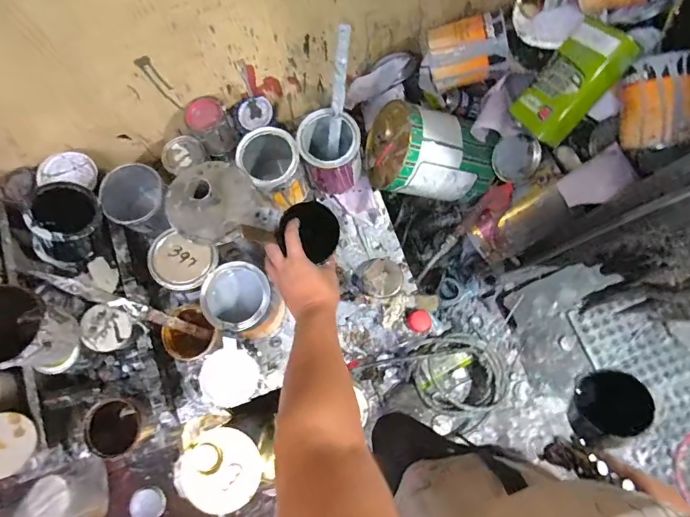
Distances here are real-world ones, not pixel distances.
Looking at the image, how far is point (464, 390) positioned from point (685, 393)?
70.1 centimetres

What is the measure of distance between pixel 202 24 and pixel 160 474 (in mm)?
1260

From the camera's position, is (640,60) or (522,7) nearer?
(640,60)

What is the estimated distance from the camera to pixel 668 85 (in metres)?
0.621

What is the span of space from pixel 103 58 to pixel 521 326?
4.200ft

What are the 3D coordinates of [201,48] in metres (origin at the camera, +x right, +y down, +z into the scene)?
(-0.223, -0.326, 0.655)

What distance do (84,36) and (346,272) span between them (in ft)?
1.740

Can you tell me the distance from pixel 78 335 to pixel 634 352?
1.528 m

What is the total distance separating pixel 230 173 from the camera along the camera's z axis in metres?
0.543

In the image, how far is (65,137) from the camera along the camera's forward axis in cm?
73.9

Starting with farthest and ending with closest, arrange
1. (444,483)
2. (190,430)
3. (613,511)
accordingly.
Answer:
(190,430) → (444,483) → (613,511)

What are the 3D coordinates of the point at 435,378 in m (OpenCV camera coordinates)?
(0.270, 0.359, 1.250)

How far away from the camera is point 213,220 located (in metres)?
0.522

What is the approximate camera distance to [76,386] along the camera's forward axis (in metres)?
0.745

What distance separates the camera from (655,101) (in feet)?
2.080

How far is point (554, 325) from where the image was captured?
4.427 feet

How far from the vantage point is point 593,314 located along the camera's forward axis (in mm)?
1371

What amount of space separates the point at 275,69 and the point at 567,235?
623mm

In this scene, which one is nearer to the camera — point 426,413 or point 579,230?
point 579,230

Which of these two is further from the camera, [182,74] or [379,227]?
[379,227]

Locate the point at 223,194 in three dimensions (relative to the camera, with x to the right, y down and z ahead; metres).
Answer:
(-0.154, -0.082, 0.534)

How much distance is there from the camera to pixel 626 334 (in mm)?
1351

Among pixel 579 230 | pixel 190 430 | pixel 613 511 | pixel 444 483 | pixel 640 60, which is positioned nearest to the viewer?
pixel 613 511
